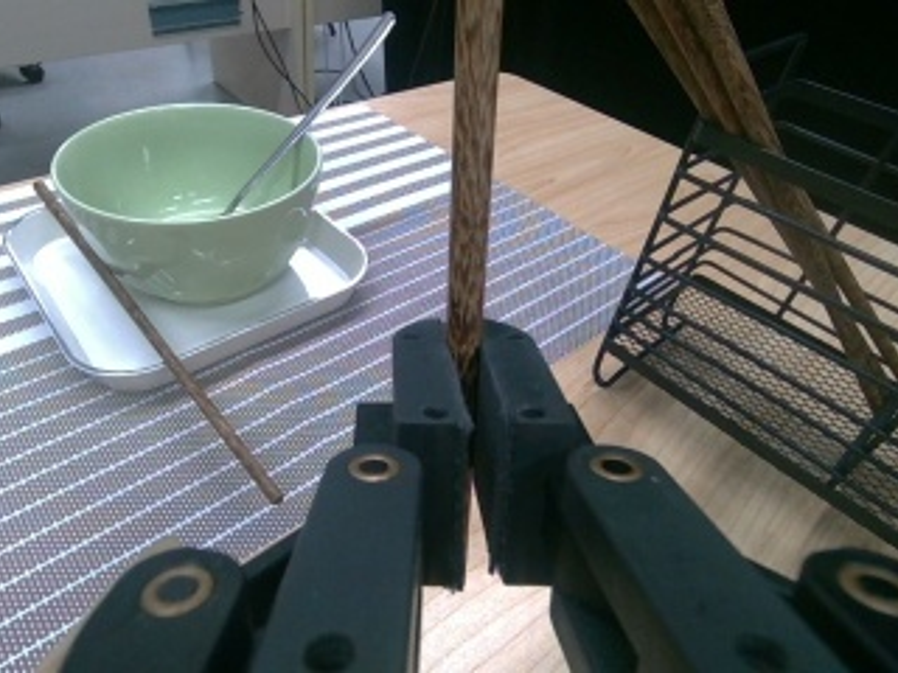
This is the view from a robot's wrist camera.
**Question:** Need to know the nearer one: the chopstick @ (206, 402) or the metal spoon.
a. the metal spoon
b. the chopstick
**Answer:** b

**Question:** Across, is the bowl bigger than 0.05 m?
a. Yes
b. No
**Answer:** a

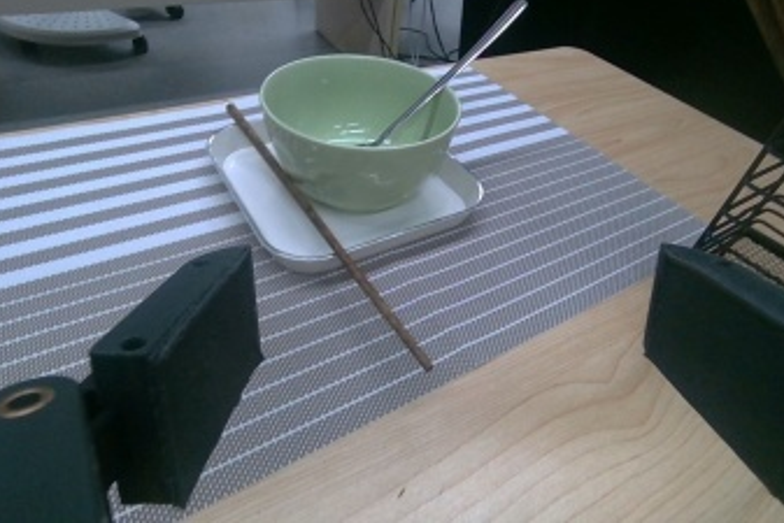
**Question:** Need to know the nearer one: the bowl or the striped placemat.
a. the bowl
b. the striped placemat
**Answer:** b

